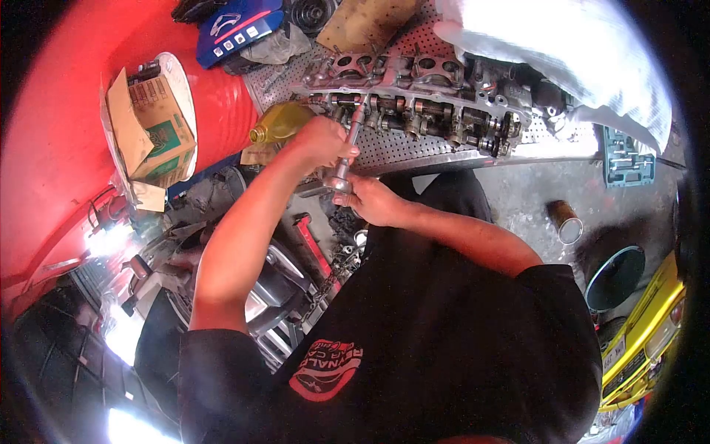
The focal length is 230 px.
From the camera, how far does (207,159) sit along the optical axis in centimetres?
74.0

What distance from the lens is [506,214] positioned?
1.061 metres

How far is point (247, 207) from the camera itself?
0.843 ft

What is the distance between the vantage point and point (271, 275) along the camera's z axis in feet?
4.420

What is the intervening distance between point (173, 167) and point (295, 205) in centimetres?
124.3

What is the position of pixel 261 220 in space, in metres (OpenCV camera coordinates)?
(-0.101, -0.012, 0.262)

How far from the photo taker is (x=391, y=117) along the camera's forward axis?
0.444 m

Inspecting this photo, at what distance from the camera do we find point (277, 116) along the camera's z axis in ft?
1.637

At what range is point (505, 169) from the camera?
3.057 ft

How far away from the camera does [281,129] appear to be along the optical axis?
1.673 ft

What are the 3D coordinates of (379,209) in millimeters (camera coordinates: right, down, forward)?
(56, -33, 364)

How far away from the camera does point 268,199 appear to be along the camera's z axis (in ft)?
0.869

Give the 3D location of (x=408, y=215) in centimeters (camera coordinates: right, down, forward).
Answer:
(10.0, -2.2, 34.9)

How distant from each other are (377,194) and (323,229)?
143.9cm
